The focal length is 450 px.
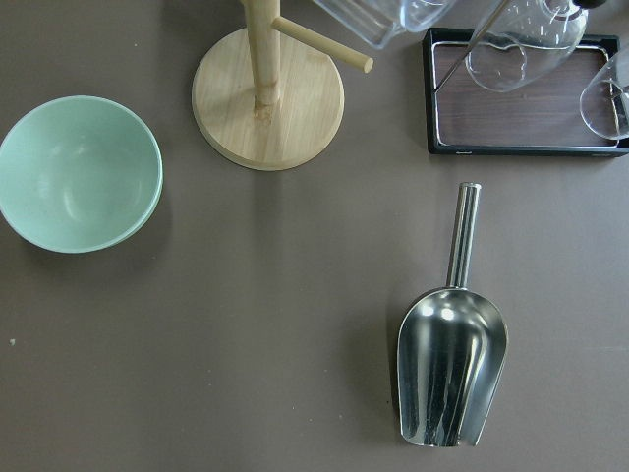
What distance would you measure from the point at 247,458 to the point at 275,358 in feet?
0.293

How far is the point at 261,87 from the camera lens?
40.8 centimetres

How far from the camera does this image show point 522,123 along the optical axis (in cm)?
47.2

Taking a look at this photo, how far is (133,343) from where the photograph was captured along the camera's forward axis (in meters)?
0.409

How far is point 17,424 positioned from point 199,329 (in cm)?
17.1

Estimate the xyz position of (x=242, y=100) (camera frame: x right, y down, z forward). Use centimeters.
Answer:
(-7.1, -13.0, 44.3)

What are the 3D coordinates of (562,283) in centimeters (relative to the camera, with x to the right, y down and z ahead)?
(24.6, 4.9, 45.3)

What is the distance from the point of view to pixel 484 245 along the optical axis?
45.2 centimetres

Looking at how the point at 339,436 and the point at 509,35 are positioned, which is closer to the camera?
the point at 509,35

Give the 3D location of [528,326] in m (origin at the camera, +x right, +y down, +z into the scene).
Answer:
(0.207, 0.090, 0.443)

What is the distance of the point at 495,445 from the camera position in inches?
16.63

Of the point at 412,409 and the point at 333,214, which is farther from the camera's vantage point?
the point at 333,214

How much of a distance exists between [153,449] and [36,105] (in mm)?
339

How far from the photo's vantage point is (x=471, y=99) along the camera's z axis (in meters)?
0.471

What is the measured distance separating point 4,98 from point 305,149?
0.293 m

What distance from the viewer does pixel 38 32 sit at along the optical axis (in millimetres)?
448

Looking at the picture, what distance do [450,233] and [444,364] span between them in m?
0.127

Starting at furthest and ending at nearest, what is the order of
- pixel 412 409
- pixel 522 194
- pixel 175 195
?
pixel 522 194
pixel 175 195
pixel 412 409

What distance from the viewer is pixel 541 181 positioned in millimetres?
469

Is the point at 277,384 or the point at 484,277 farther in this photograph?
the point at 484,277

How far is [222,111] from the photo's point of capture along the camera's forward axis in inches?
17.29

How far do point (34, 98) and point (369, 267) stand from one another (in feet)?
1.186

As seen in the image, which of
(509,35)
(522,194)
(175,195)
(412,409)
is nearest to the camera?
(509,35)
